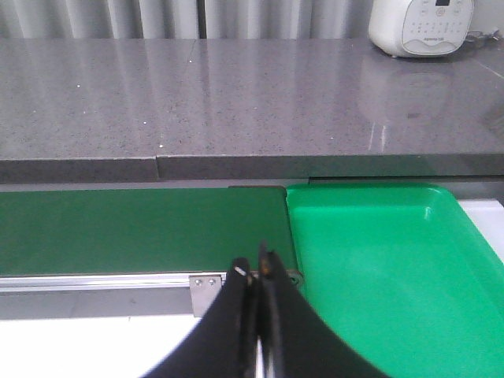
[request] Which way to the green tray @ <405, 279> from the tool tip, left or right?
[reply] right
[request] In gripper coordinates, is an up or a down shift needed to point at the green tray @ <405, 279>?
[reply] Down
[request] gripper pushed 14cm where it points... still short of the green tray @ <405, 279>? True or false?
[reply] True
